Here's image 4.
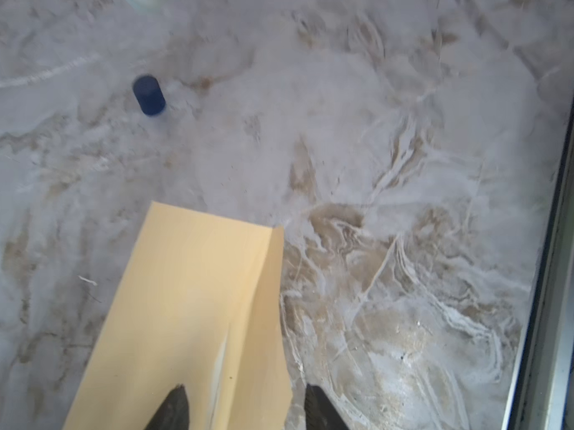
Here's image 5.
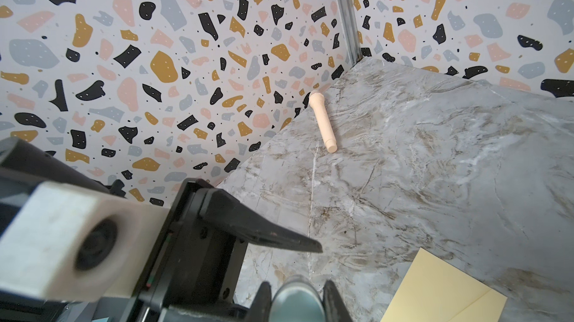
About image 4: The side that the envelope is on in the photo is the left.
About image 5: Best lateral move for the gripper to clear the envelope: left.
